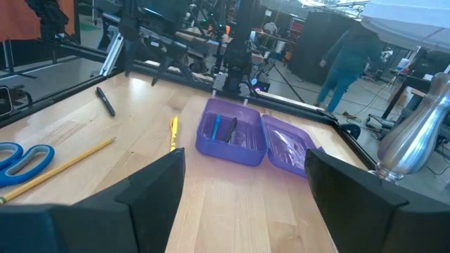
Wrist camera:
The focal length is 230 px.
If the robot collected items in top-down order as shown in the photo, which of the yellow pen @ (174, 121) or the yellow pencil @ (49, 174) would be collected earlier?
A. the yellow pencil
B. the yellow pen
B. the yellow pen
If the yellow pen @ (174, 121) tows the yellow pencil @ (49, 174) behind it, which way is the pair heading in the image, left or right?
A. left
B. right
B. right
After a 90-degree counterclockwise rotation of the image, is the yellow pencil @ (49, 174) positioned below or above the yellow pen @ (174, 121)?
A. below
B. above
A. below
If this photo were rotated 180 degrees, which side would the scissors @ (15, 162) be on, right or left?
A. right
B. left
A. right
